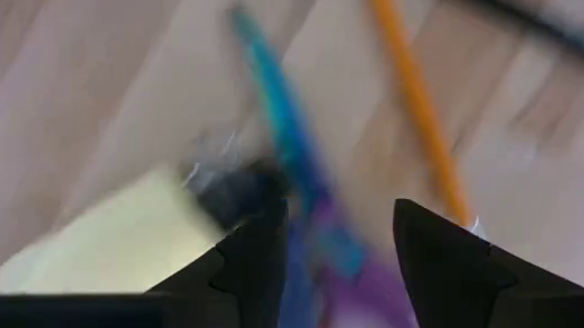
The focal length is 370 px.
Operator: Could you estimate how far point (444,236) is from the camera? (Unit: cm)
Robot: Roughly 8.0 cm.
Operator: Depth to point (518,86), please. (Unit: cm)
Robot: Roughly 15.6 cm.
Operator: I'd like the distance from the camera to point (140,29). (Unit: cm)
Robot: Roughly 15.0 cm.
Operator: what is distance between point (237,192) and point (518,86)
(Unit: cm)
Robot: Roughly 13.0 cm.
Operator: Find the depth of point (541,190). (Unit: cm)
Robot: Roughly 15.7 cm.
